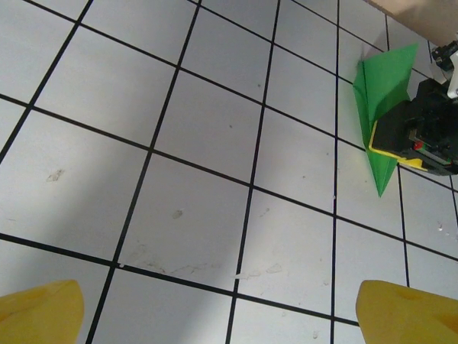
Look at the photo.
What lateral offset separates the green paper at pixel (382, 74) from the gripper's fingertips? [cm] The left/right gap between the gripper fingers and the green paper at pixel (382, 74) measures 21.2 cm right.
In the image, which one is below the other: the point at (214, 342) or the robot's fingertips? In the image, the point at (214, 342) is below the robot's fingertips.
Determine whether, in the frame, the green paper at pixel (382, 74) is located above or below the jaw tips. In the frame, the green paper at pixel (382, 74) is above the jaw tips.
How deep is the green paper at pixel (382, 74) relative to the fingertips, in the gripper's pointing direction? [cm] The gripper's remaining advance to be level with the green paper at pixel (382, 74) is 34.0 cm.
